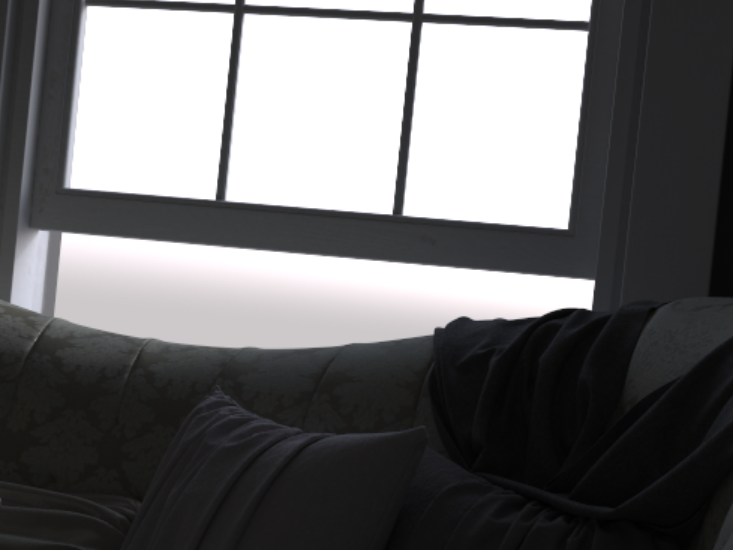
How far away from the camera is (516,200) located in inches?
116

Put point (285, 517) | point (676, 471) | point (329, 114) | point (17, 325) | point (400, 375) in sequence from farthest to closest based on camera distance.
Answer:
point (329, 114)
point (17, 325)
point (400, 375)
point (285, 517)
point (676, 471)

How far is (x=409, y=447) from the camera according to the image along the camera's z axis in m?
1.97

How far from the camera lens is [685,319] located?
2.08 meters

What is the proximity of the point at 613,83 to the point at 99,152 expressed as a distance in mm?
1227

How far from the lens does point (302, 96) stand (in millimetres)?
3107

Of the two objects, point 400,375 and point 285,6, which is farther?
point 285,6

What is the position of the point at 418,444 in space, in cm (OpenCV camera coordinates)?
(8, 25, 198)

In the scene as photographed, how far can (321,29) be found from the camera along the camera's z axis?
3104 millimetres

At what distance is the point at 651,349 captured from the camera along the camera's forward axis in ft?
6.78

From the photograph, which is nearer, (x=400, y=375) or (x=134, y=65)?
(x=400, y=375)

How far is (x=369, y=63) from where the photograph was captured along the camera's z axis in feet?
10.1

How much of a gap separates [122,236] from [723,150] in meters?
1.39

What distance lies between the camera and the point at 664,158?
9.07 feet

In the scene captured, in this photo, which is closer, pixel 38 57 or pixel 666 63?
pixel 666 63

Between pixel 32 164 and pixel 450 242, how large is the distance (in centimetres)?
103

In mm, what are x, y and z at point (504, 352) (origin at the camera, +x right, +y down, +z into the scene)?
(232, 131, 2226)

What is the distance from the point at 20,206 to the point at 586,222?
1329mm

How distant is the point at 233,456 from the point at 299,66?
1.28 metres

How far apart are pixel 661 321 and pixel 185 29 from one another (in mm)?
1547

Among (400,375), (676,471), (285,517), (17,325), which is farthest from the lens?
(17,325)

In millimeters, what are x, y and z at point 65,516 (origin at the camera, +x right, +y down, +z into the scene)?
(-515, 414, 2287)

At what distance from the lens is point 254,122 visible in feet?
10.3
